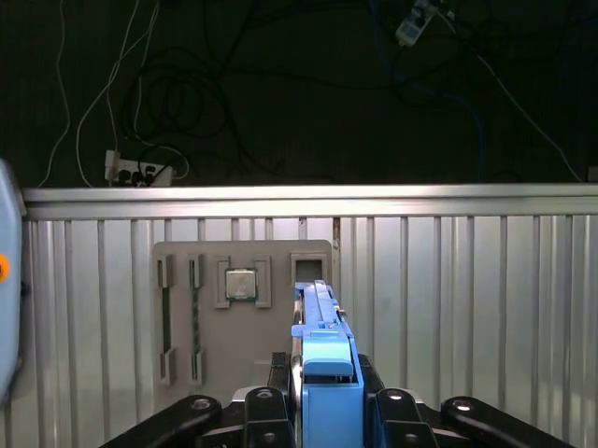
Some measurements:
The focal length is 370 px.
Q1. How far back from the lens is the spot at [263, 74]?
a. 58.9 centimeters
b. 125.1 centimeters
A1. b

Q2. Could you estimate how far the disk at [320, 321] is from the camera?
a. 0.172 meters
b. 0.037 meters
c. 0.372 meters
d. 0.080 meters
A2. a

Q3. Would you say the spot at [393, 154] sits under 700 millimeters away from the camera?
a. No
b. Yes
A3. a

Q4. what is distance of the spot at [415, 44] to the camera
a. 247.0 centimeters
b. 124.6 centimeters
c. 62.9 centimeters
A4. b

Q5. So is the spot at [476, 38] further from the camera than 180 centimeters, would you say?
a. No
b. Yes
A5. a

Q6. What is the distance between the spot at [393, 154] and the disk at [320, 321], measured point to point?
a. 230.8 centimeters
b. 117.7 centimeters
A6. b

